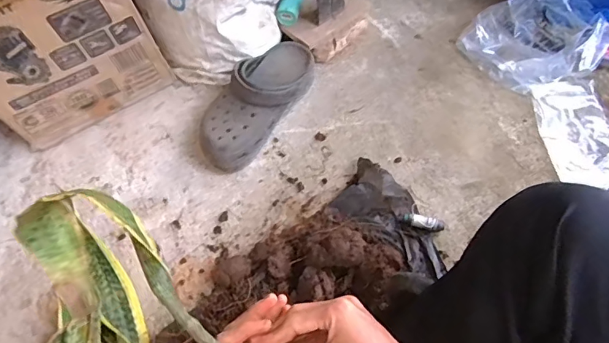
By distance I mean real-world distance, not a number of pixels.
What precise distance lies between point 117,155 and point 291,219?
29.7cm

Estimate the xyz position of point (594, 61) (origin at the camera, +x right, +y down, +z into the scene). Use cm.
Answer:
(46.5, -17.7, 70.3)

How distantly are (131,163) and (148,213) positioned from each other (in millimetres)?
94

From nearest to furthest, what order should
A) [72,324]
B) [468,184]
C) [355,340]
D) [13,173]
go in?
[355,340]
[72,324]
[468,184]
[13,173]

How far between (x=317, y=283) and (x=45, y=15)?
0.47m

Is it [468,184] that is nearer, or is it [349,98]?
[468,184]

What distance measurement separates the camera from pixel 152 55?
2.454 feet

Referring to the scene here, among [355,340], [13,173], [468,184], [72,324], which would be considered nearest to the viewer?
[355,340]

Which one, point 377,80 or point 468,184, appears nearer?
point 468,184

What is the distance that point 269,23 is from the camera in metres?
0.76

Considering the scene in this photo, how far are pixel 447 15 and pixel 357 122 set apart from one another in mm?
303

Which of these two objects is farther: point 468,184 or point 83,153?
point 83,153

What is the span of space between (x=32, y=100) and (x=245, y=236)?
1.156 feet

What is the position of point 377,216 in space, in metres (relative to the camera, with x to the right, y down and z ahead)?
(0.108, 0.066, 0.670)

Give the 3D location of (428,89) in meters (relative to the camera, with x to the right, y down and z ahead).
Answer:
(0.210, -0.138, 0.766)

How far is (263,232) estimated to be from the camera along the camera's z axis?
0.68 metres

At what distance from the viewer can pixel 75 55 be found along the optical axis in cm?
67.2

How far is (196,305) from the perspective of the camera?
649 mm

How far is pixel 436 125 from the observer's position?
737 millimetres

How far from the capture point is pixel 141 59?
29.10 inches

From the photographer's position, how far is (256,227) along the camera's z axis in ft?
2.24

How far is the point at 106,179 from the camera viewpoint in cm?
74.3

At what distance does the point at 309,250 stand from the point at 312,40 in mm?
352
